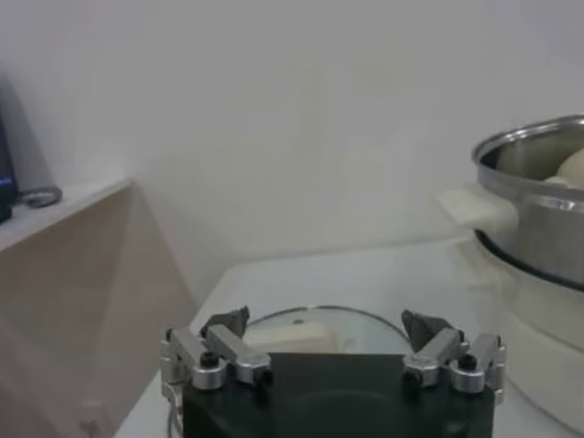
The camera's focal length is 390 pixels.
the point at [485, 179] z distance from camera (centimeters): 31.8
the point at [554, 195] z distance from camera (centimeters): 25.1
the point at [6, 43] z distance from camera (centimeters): 75.1
